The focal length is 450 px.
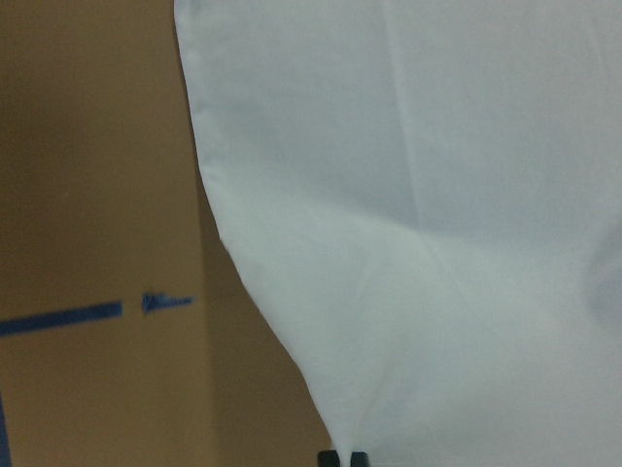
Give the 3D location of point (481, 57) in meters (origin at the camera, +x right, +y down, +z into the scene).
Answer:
(0.116, -0.122, 0.309)

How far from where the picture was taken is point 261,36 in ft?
0.985

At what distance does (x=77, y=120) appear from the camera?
297 mm

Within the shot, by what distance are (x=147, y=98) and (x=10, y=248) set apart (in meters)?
0.131

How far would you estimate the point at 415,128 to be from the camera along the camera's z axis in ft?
1.006

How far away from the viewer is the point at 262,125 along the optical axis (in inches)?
11.88

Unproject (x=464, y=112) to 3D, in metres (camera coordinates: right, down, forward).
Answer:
(0.104, -0.084, 0.308)

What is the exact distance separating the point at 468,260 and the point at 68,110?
0.286 m

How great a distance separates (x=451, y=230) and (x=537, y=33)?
0.490ft

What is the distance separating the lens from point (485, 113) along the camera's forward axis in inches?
12.18

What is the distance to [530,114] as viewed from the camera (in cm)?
31.3

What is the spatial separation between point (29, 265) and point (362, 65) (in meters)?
0.255

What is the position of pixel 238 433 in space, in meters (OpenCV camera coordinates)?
(-0.049, 0.132, 0.303)

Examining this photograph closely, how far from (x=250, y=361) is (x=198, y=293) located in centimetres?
5.7

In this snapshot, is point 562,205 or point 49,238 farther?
point 562,205

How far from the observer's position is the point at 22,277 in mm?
291

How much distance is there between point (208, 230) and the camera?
30.2cm

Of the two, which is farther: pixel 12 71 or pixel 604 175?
pixel 604 175

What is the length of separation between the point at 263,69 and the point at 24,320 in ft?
0.741

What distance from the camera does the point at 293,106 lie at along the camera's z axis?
0.991 feet
